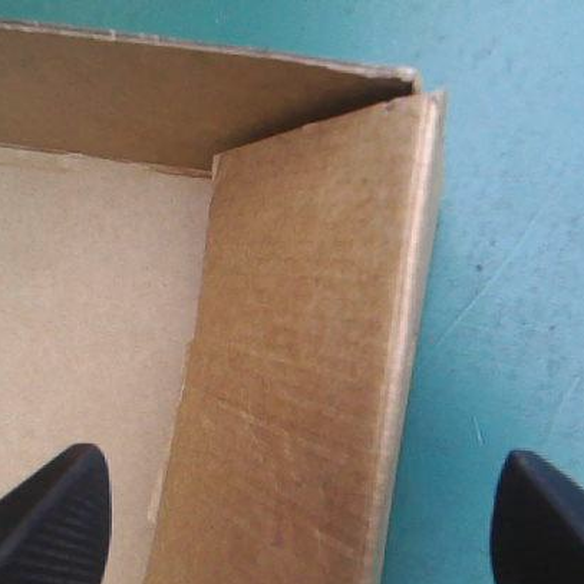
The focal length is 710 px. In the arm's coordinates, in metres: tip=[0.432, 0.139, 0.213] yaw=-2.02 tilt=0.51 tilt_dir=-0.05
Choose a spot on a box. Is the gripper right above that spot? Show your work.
Box: pixel (147, 247)
Going straight down, the gripper lands at: (372, 442)
Gap right in the picture ≈ -0.084 m
Gap up in the picture ≈ 0.069 m
Picture right, in the arm's axes = (cos(yaw), sin(yaw)) = (cos(-2.02), sin(-2.02)) = (-0.434, -0.901)
Picture up, in the arm's axes = (-sin(yaw), cos(yaw)) = (0.901, -0.434)
Move = gap right × picture right + gap up × picture up = -0.084 × (-0.434, -0.901) + 0.069 × (0.901, -0.434) = (0.099, 0.046) m
New position = tip + move = (0.432, 0.139) + (0.099, 0.046) = (0.531, 0.185) m
Distance to move = √(0.099² + 0.046²) = 0.109 m
Lined up (within 0.02 m)? 0.109 ≥ 0.02, so no
